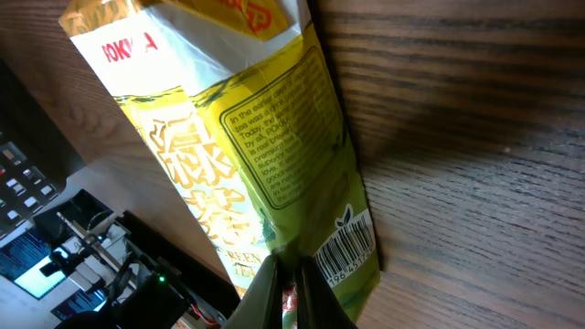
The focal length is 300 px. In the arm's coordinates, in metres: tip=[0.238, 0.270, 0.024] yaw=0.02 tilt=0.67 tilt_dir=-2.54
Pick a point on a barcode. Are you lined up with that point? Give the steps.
Barcode: at (352, 247)
Going straight down, the gripper lands at: (289, 271)
Error right in the picture ≈ 0.013 m
Error up in the picture ≈ -0.006 m, ignoring height (the point only appears above the landing spot because of the viewpoint)
Picture right, in the arm's axes = (cos(yaw), sin(yaw)) = (cos(0.02), sin(0.02)) = (1.000, 0.020)
Picture up, in the arm's axes = (-sin(yaw), cos(yaw)) = (-0.020, 1.000)
Move = error right × picture right + error up × picture up = 0.013 × (1.000, 0.020) + (-0.006) × (-0.020, 1.000) = (0.013, -0.006) m
Goal = tip + move = (0.238, 0.270) + (0.013, -0.006) = (0.251, 0.264) m
Length of the move = √(0.013² + (-0.006)²) = 0.014 m
Lined up (within 0.02 m)? 0.014 < 0.02, so yes
